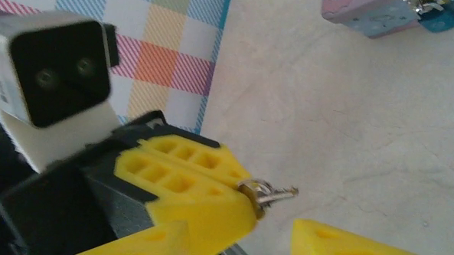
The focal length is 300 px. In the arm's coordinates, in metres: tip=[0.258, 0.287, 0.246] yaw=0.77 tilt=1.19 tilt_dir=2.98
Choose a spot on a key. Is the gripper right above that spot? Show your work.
Key: at (270, 194)
Where the gripper would land: right of the picture
Offset right in the picture ≈ -0.007 m
Offset up in the picture ≈ 0.015 m
Picture right, in the arm's axes = (cos(yaw), sin(yaw)) = (cos(0.77), sin(0.77)) = (0.718, 0.696)
Picture up, in the arm's axes = (-sin(yaw), cos(yaw)) = (-0.696, 0.718)
Move = offset right × picture right + offset up × picture up = -0.007 × (0.718, 0.696) + 0.015 × (-0.696, 0.718) = (-0.015, 0.006) m
Goal = tip + move = (0.258, 0.287) + (-0.015, 0.006) = (0.243, 0.293) m
Distance to move = √((-0.015)² + 0.006²) = 0.016 m
Lined up (within 0.02 m)? 0.016 < 0.02, so yes
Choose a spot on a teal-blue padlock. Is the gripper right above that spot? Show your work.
Teal-blue padlock: at (439, 17)
Where the gripper would land: right of the picture
Offset right in the picture ≈ 0.006 m (measured in the arm's xy plane; from this camera angle, the point appears left of the landing spot)
Offset up in the picture ≈ 0.178 m
Picture right, in the arm's axes = (cos(yaw), sin(yaw)) = (cos(0.77), sin(0.77)) = (0.718, 0.696)
Picture up, in the arm's axes = (-sin(yaw), cos(yaw)) = (-0.696, 0.718)
Move = offset right × picture right + offset up × picture up = 0.006 × (0.718, 0.696) + 0.178 × (-0.696, 0.718) = (-0.120, 0.132) m
Goal = tip + move = (0.258, 0.287) + (-0.120, 0.132) = (0.138, 0.419) m
Distance to move = √((-0.120)² + 0.132²) = 0.178 m
Lined up (within 0.02 m)? 0.178 ≥ 0.02, so no
